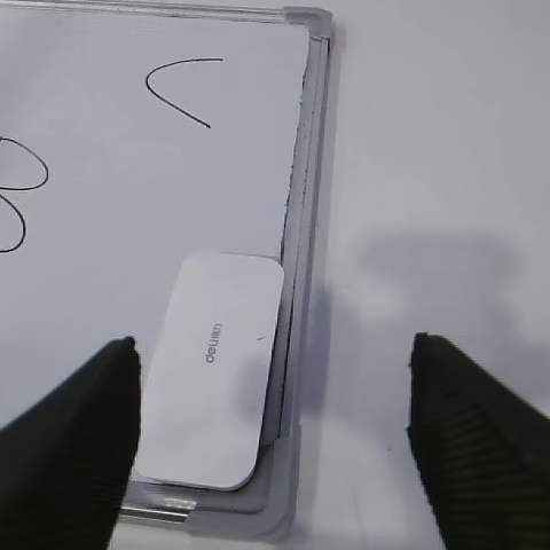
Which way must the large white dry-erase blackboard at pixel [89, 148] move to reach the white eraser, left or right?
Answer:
Right
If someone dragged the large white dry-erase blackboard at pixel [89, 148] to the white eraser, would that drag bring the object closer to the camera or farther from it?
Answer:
Closer
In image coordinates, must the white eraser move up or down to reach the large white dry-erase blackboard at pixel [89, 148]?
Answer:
Up
